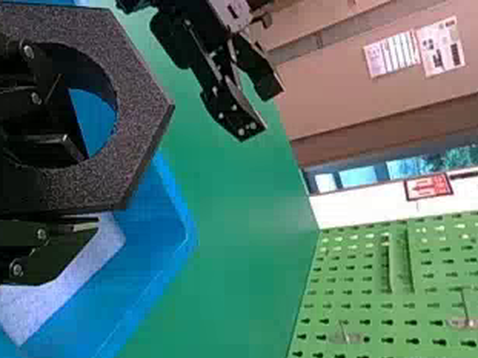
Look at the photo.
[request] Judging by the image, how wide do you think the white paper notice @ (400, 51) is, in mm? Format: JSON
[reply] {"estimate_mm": 202}
